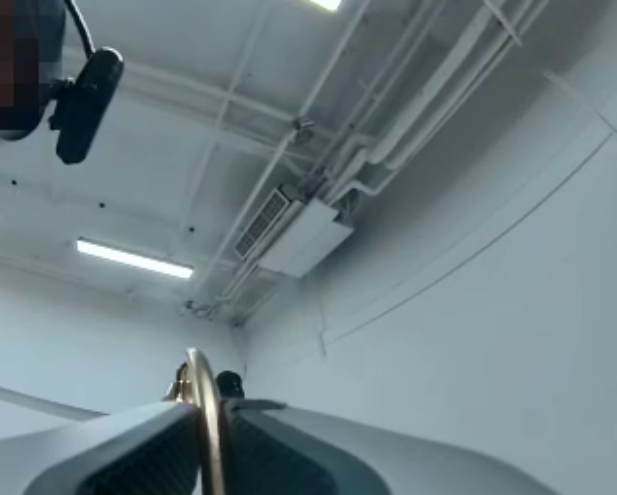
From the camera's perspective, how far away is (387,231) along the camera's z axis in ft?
8.02

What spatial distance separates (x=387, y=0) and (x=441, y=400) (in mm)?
2560

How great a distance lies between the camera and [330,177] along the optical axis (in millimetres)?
2264

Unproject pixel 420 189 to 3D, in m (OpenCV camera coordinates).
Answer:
(0.846, -0.427, 2.243)

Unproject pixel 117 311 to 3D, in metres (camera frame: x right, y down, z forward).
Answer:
(-2.421, 0.860, 3.169)

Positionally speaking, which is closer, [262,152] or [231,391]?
[231,391]

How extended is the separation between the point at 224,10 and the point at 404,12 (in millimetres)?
1261

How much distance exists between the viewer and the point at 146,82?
1789mm

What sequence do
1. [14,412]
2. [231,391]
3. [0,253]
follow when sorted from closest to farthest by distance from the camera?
[231,391]
[14,412]
[0,253]

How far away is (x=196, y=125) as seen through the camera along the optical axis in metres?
1.98

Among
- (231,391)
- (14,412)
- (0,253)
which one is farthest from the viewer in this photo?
(0,253)

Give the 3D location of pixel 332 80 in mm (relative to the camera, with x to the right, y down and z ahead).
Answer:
(245, -1292, 2181)

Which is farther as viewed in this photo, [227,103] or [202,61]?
[227,103]

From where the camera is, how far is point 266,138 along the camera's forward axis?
2286 millimetres

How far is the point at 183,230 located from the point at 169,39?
6.408 ft

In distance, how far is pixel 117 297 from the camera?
10.668 ft

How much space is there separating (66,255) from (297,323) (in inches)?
115.96

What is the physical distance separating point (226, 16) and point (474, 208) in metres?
2.02

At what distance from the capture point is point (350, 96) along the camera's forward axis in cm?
229.6

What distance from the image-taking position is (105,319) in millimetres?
3021

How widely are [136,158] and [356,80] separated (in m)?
1.97

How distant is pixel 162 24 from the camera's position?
1.54 metres

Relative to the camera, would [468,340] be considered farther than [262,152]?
No
